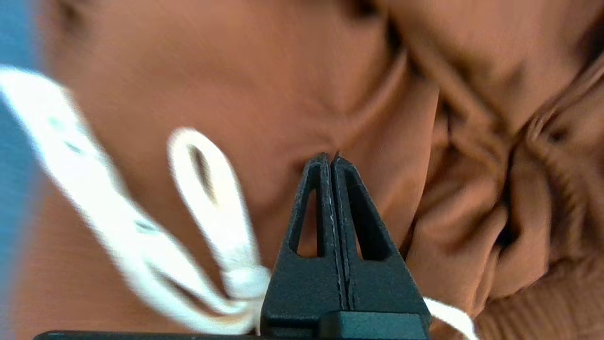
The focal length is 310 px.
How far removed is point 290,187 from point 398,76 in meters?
0.071

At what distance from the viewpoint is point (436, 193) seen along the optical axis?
152 mm

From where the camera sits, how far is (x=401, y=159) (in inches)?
5.45

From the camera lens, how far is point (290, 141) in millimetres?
134

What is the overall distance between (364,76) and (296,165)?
0.050 meters

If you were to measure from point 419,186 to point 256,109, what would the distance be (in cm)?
8.3

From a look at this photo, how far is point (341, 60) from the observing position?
13.1 cm

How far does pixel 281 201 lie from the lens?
12.9 cm

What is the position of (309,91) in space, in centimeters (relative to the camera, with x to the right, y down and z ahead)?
(0.4, -3.6, 13.4)

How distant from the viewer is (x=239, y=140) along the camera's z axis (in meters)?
0.127

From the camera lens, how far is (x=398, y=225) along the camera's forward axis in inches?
5.52

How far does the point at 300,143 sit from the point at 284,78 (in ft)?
0.094

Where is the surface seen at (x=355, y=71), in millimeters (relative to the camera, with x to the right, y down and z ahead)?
(24, -45, 133)

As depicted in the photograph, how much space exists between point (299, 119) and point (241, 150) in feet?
0.095

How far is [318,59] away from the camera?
13.0 centimetres

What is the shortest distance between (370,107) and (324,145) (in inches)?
1.08

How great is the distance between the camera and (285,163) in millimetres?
132

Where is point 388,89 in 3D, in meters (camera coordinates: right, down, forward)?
(0.040, -0.039, 0.139)
